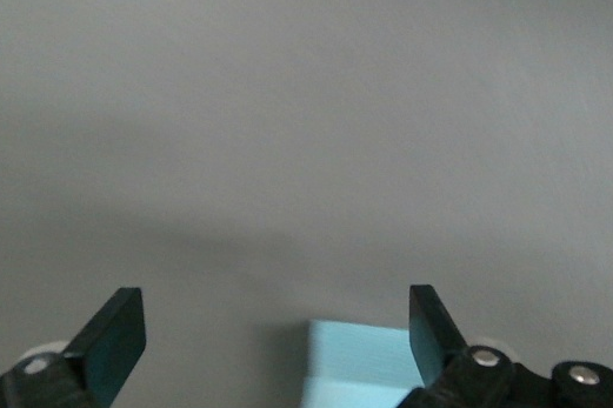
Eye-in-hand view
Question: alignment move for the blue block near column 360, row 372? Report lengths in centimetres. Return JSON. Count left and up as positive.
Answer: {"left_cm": -3.8, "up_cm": -6.4}

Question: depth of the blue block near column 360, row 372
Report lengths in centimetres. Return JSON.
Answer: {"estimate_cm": 23.8}

